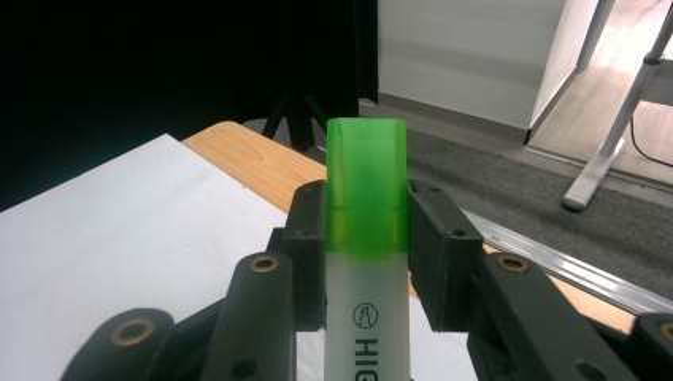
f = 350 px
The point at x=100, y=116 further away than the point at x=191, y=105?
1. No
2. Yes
1. No
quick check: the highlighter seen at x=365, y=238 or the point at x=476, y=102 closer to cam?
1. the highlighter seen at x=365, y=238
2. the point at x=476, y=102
1. the highlighter seen at x=365, y=238
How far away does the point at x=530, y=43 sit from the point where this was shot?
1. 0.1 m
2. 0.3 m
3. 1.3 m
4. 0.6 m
3. 1.3 m
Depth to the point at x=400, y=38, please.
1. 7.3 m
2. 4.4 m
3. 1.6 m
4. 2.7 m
3. 1.6 m
